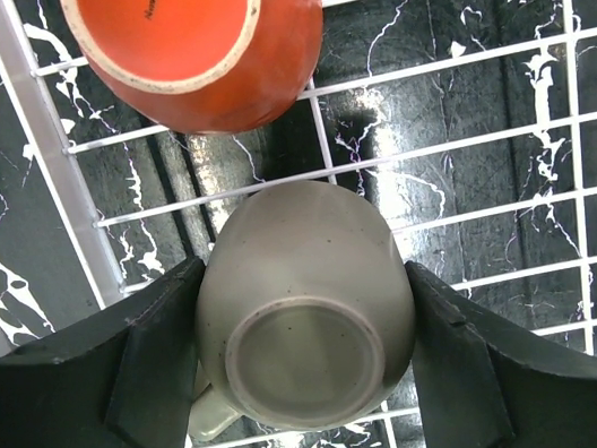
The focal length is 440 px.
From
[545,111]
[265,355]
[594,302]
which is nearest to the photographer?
[265,355]

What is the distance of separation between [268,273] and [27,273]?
161mm

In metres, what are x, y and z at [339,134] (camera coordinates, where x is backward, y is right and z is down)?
(-0.189, 0.018, -0.039)

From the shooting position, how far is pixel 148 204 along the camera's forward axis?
201 millimetres

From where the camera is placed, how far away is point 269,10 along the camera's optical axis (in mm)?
86

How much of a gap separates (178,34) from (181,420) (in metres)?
0.091

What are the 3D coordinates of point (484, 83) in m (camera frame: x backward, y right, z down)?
(-0.181, 0.079, -0.059)

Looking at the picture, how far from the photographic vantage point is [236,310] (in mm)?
106

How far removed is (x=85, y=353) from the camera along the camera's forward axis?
0.229ft

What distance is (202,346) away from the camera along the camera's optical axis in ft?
0.374

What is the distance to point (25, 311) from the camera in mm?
219

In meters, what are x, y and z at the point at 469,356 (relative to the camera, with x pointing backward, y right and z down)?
(-0.086, 0.034, 0.026)

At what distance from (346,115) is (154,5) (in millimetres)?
113

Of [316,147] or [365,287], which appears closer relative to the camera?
[365,287]

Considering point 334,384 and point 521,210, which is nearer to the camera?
point 334,384

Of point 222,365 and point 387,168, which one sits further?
point 387,168

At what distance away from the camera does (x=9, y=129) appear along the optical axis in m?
0.192

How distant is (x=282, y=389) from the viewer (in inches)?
4.34

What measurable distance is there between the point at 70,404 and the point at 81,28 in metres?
0.067

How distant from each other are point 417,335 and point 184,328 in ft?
0.210

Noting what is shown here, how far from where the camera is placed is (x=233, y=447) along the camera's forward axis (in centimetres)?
24.3

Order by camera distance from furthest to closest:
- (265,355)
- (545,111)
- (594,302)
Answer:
(594,302), (545,111), (265,355)

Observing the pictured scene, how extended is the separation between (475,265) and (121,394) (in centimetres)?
17.3
